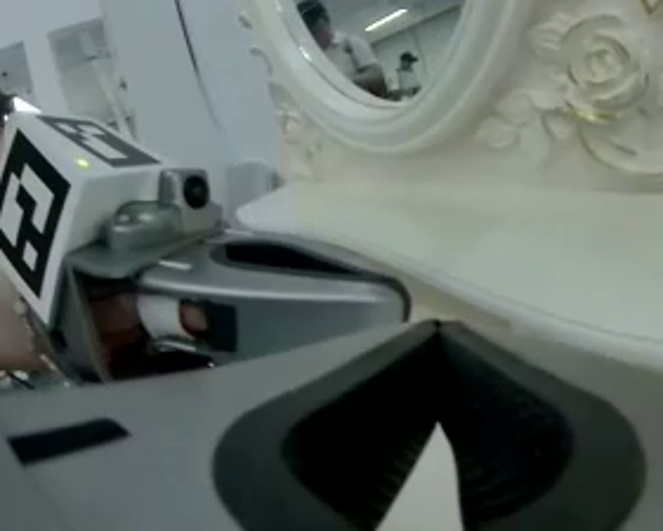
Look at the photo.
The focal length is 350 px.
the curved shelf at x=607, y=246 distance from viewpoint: 168 millimeters
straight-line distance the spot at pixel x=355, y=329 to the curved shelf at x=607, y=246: 152 millimeters
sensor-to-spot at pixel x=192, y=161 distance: 1239 millimeters
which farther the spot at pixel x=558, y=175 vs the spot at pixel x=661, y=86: the spot at pixel x=558, y=175
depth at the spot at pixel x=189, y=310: 143 millimeters
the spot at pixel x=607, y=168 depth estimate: 194 millimeters
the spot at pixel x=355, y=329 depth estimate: 137 millimeters
